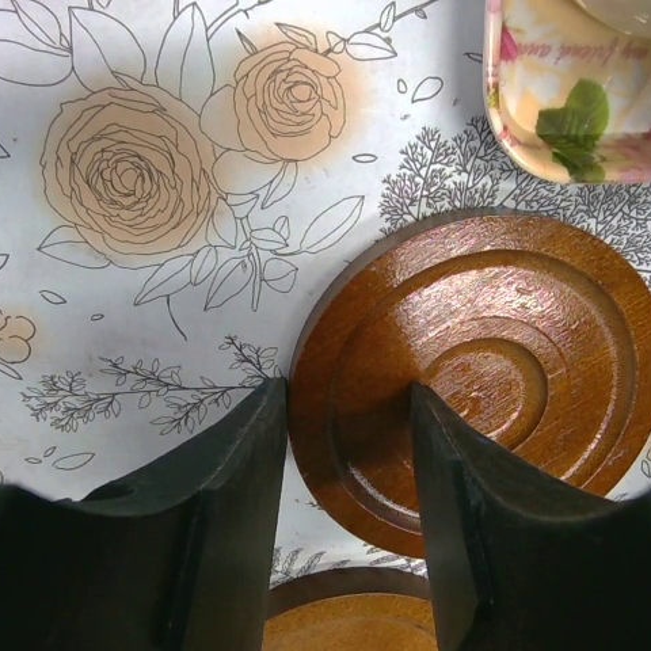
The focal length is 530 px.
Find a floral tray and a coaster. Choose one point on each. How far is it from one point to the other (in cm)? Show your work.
Floral tray: at (562, 71), depth ≈ 13.0 cm
Coaster: at (510, 312), depth ≈ 14.1 cm
Gap in the image plane ≈ 6.0 cm
Depth gap = 14.1 - 13.0 = 1.1 cm
Total distance = sqrt(gap in the image plane^2 + depth gap^2) = sqrt(6.0^2 + 1.1^2) = 6.1 cm
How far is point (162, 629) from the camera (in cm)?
5.8
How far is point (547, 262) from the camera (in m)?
0.14
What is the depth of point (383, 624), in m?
0.18
